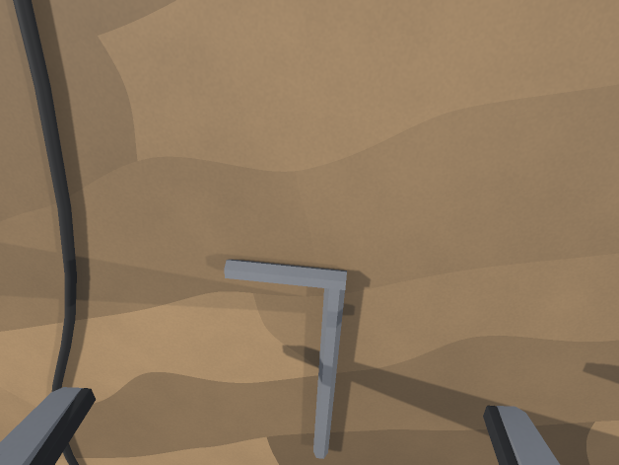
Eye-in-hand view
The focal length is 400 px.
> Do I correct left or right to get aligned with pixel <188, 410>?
left
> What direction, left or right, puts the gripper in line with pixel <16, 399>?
left
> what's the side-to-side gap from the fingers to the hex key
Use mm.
right: 8
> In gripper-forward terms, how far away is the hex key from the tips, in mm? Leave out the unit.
26
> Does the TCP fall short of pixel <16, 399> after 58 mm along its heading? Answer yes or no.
no
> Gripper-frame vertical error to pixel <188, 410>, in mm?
down: 52
